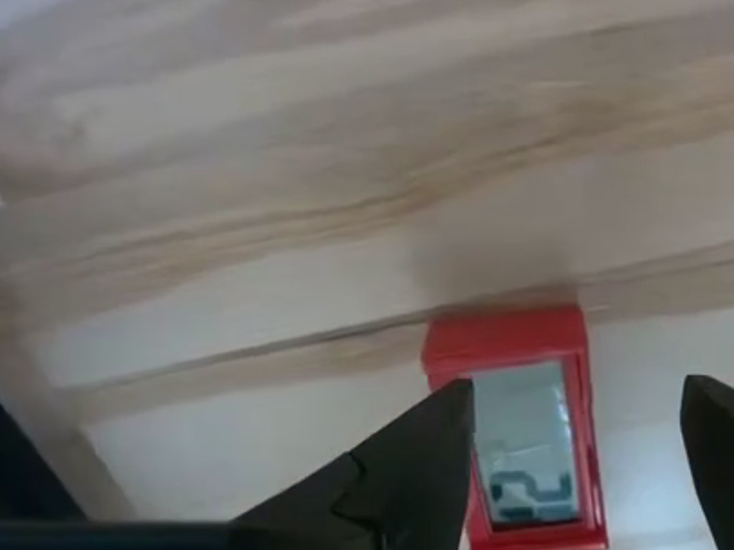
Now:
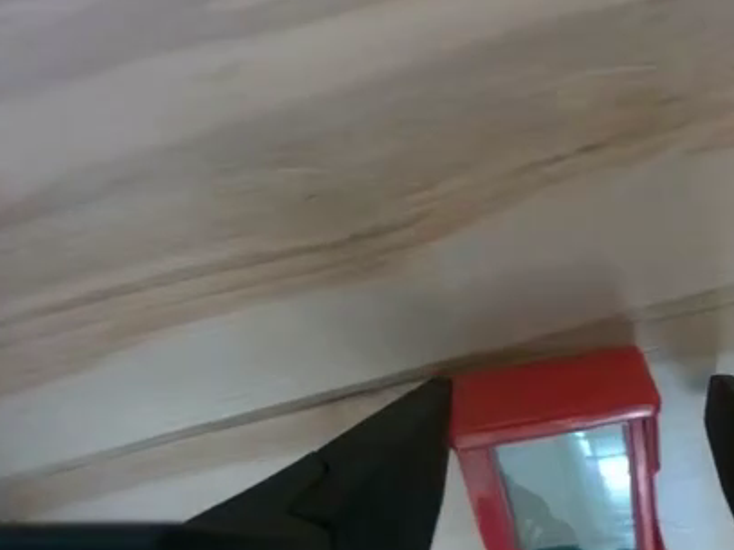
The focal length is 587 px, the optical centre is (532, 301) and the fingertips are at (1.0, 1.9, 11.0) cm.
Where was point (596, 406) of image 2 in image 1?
[542, 348]
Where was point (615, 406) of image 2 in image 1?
[557, 349]
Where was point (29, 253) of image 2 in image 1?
[116, 202]
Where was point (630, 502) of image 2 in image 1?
[569, 433]
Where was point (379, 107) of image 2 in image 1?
[388, 103]
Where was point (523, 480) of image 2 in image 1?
[479, 401]
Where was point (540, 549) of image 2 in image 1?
[495, 473]
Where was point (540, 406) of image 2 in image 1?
[497, 346]
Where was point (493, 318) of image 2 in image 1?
[466, 275]
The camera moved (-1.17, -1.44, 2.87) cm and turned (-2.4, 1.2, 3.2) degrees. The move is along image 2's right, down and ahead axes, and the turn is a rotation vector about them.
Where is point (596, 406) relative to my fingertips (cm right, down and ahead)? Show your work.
Match in image 1: (542, 348)
Lens distortion: small
With the camera's turn undone = (542, 348) rotated by (2.4, -1.2, -3.2) degrees = (532, 323)
Parallax in y = 323 - 406 = -83 px
Pixels from centre = 323 - 301 = 22 px
Depth = (focal length * move down - pixels from centre * move ahead) / parallax = (587 * (-1.44) - 22 * 2.87) / (-83) = (-845.28 - 63.14) / (-83) = -908.42 / (-83) = 10.9 cm
Right of the camera = (x - centre x) * depth / focal length = (596 - 532) * 10.9 / 587 = 1.2 cm
Down from the camera = (y - centre y) * depth / focal length = (406 - 301) * 10.9 / 587 = 1.9 cm
From the fingertips = (right, down, depth) - fingertips = (1.2, 1.9, 10.9) - (1.0, 1.9, 11.0) = (0.2, 0.0, -0.1) cm
Between the fingers? yes
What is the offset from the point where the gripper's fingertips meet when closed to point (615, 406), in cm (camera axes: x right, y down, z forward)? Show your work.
Match in image 1: (557, 349)
Lens distortion: small
With the camera's turn undone = (557, 349) rotated by (2.4, -1.2, -3.2) degrees = (547, 323)
Parallax in y = 323 - 406 = -83 px
Pixels from centre = 323 - 301 = 22 px
Depth = (focal length * move down - pixels from centre * move ahead) / parallax = (587 * (-1.44) - 22 * 2.87) / (-83) = (-845.28 - 63.14) / (-83) = -908.42 / (-83) = 10.9 cm
Right of the camera = (x - centre x) * depth / focal length = (615 - 532) * 10.9 / 587 = 1.5 cm
Down from the camera = (y - centre y) * depth / focal length = (406 - 301) * 10.9 / 587 = 1.9 cm
From the fingertips = (right, down, depth) - fingertips = (1.5, 1.9, 10.9) - (1.0, 1.9, 11.0) = (0.5, 0.0, -0.1) cm
Between the fingers? yes
